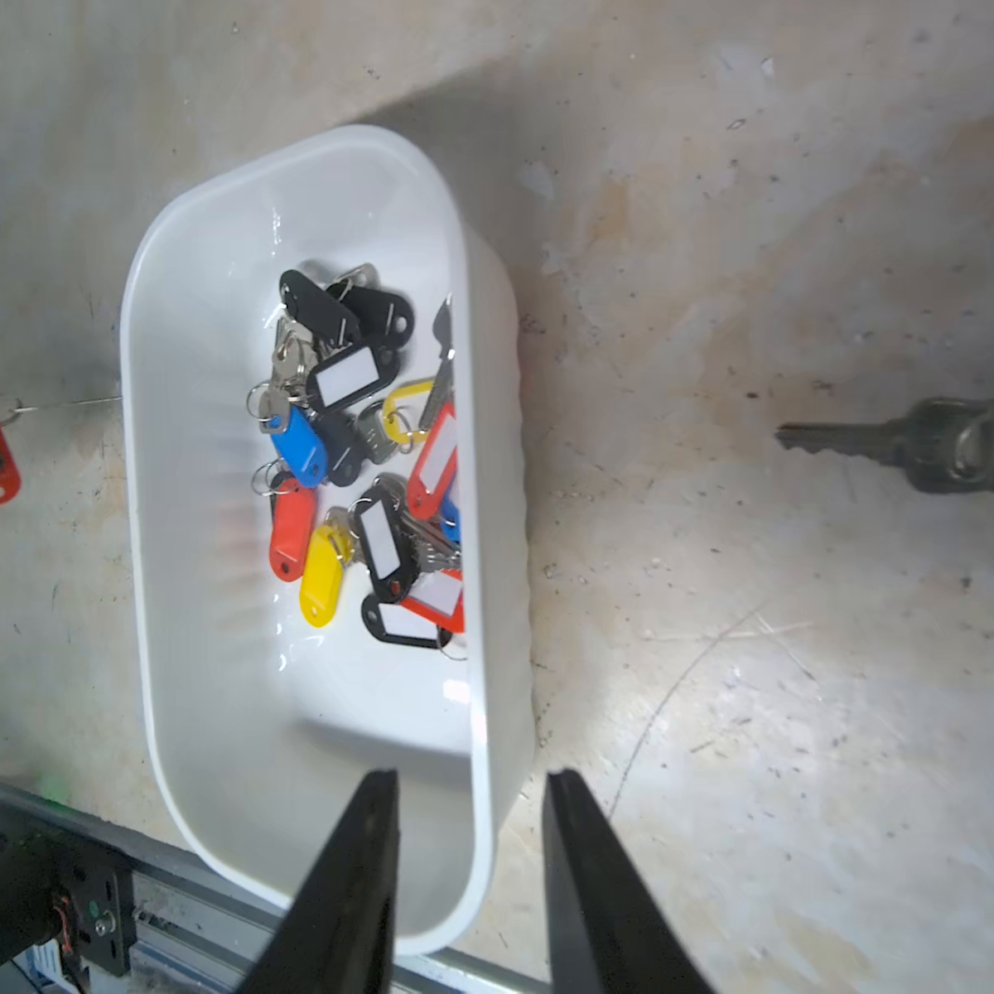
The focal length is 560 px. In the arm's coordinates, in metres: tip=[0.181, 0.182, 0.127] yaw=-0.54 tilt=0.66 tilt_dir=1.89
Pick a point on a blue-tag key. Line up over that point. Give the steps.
Blue-tag key: pixel (924, 448)
Going straight down, the gripper lands at: (619, 625)
Error right in the image ≈ 0.082 m
Error up in the image ≈ 0.058 m
Image right, in the arm's axes = (cos(yaw), sin(yaw)) = (cos(-0.54), sin(-0.54)) = (0.858, -0.514)
Image up, in the arm's axes = (-sin(yaw), cos(yaw)) = (0.514, 0.858)
Move = error right × image right + error up × image up = 0.082 × (0.858, -0.514) + 0.058 × (0.514, 0.858) = (0.100, 0.008) m
New position = tip + move = (0.181, 0.182) + (0.100, 0.008) = (0.281, 0.190) m
Distance to move = √(0.100² + 0.008²) = 0.100 m
Lined up already (within 0.02 m)? 0.100 ≥ 0.02, so no
